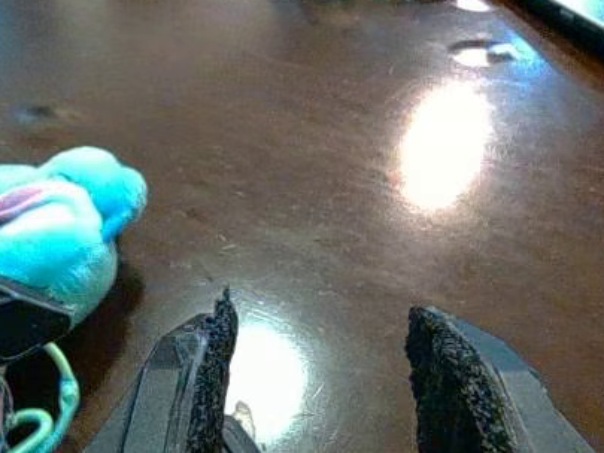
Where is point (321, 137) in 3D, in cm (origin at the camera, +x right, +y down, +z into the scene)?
(0.8, -3.9, 27.4)

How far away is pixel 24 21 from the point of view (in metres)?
0.341

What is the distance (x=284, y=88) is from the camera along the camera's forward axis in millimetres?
307

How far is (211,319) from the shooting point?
0.324 feet

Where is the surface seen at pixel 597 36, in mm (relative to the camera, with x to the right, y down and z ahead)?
(173, -112, 375)

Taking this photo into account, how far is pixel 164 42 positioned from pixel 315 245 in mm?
181

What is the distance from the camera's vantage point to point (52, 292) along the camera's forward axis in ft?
0.527

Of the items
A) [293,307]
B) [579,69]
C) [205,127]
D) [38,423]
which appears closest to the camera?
[38,423]

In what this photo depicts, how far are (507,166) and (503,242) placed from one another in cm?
5.5

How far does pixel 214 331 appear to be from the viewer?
0.313 feet

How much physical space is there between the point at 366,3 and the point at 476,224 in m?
0.233

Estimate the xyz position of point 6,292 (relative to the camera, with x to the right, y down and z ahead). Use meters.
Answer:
(-0.064, 0.014, 0.128)

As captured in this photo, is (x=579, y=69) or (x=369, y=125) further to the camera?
(x=579, y=69)

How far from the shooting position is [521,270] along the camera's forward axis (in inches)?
8.52

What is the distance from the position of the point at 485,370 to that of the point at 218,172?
0.175 metres

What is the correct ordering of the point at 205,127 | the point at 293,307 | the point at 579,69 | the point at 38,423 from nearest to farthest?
the point at 38,423 → the point at 293,307 → the point at 205,127 → the point at 579,69

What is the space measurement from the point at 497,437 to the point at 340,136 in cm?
21.1

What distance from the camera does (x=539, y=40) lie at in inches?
15.36

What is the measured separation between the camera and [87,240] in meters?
0.168

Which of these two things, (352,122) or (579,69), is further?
(579,69)

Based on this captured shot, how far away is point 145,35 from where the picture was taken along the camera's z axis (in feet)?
1.126

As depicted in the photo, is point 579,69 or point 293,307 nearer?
point 293,307

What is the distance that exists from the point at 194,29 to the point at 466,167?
0.601ft
